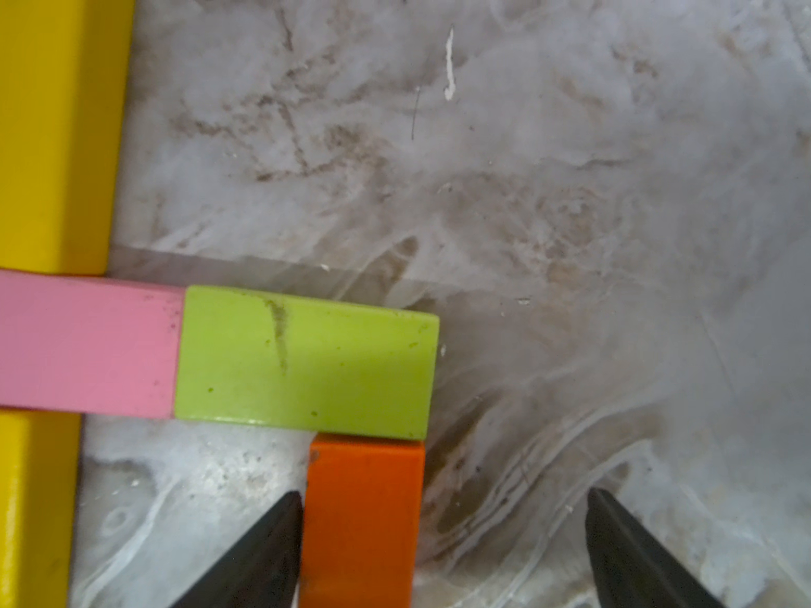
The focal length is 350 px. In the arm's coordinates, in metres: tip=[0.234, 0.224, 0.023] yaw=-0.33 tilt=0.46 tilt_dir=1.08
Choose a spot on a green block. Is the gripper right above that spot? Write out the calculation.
Green block: pixel (296, 362)
Spot straight below the gripper: (447, 490)
Offset right in the image ≈ -0.039 m
Offset up in the image ≈ 0.039 m
Image right, in the arm's axes = (cos(yaw), sin(yaw)) = (cos(-0.33), sin(-0.33)) = (0.946, -0.324)
Image up, in the arm's axes = (-sin(yaw), cos(yaw)) = (0.324, 0.946)
Move = offset right × image right + offset up × image up = -0.039 × (0.946, -0.324) + 0.039 × (0.324, 0.946) = (-0.024, 0.050) m
New position = tip + move = (0.234, 0.224) + (-0.024, 0.050) = (0.210, 0.274) m
Distance to move = √((-0.024)² + 0.050²) = 0.055 m
Lined up (within 0.02 m)? 0.055 ≥ 0.02, so no
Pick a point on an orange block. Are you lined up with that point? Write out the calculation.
Orange block: pixel (366, 473)
Spot straight below the gripper: (447, 490)
Offset right in the image ≈ -0.021 m
Offset up in the image ≈ 0.013 m
Image right, in the arm's axes = (cos(yaw), sin(yaw)) = (cos(-0.33), sin(-0.33)) = (0.946, -0.324)
Image up, in the arm's axes = (-sin(yaw), cos(yaw)) = (0.324, 0.946)
Move = offset right × image right + offset up × image up = -0.021 × (0.946, -0.324) + 0.013 × (0.324, 0.946) = (-0.016, 0.019) m
New position = tip + move = (0.234, 0.224) + (-0.016, 0.019) = (0.218, 0.243) m
Distance to move = √((-0.016)² + 0.019²) = 0.025 m
Lined up (within 0.02 m)? 0.025 ≥ 0.02, so no
